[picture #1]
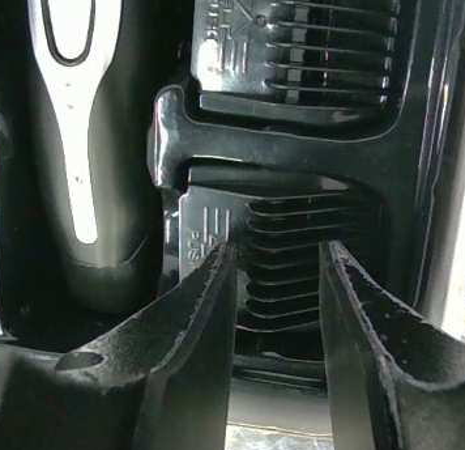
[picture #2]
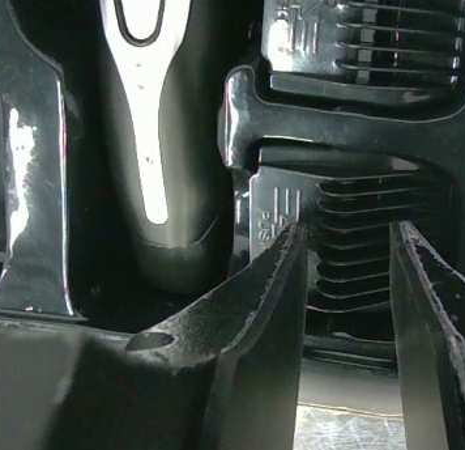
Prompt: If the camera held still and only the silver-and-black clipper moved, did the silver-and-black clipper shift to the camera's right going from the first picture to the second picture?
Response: yes

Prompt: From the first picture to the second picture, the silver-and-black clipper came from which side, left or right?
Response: left

